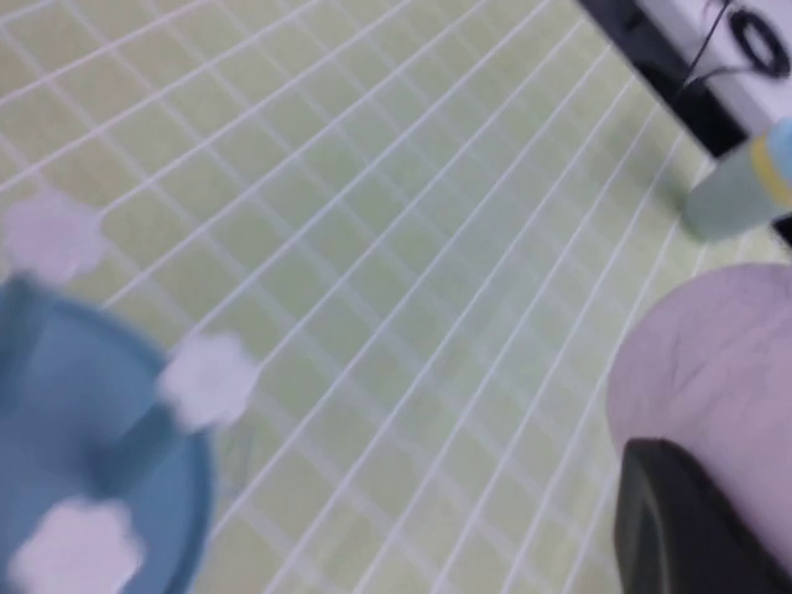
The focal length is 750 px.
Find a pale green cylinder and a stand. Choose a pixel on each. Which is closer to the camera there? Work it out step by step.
Pale green cylinder: pixel (729, 192), depth ~ 64.7 cm
Stand: pixel (73, 470), depth ~ 31.0 cm
Depths: 31.0 < 64.7
Answer: stand
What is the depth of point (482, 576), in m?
0.398
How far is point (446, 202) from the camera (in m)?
0.523
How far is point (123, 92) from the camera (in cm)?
41.8
